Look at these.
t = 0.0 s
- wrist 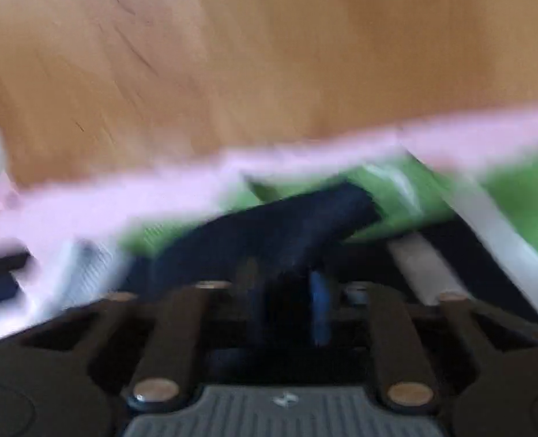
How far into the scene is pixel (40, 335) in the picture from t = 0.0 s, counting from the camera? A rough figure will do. 3 in
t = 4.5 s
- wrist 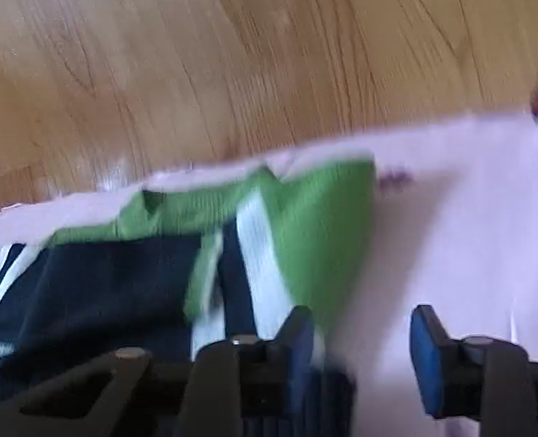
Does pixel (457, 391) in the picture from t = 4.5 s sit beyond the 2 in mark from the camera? yes
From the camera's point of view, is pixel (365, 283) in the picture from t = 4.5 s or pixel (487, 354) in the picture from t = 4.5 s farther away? pixel (365, 283) in the picture from t = 4.5 s
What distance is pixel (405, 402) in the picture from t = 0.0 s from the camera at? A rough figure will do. 2 in
